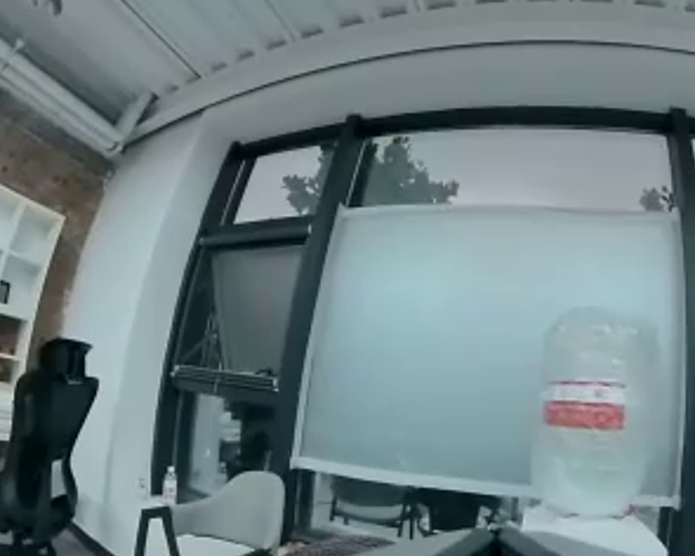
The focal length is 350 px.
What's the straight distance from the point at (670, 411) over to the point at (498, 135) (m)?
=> 1.52 m
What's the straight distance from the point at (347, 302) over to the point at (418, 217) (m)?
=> 0.51 m
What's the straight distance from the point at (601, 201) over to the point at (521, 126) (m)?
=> 0.58 m
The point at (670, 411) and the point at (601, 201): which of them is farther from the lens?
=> The point at (601, 201)
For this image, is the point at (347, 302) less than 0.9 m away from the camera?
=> No
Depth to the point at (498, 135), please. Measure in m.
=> 1.68 m
